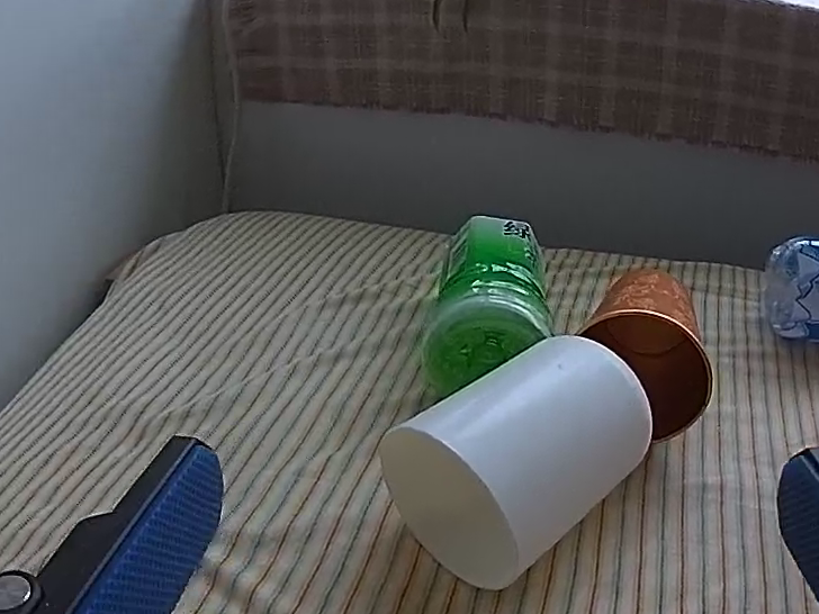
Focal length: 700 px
<question>Which direction would be a mistaken instruction for sliding from the white cup at <505, 464> over to the orange cup at <644, 317> in this image, right or left?</question>
<answer>Left</answer>
<question>Which way could the green bottle at <493, 312> slide in the image and risk hitting the orange cup at <644, 317>, right or left?</question>
<answer>Right</answer>
<question>Suppose the picture is drawn on a screen starting at its bottom row. Which shows up first, the orange cup at <644, 317> or the white cup at <505, 464>?</question>
<answer>The white cup</answer>
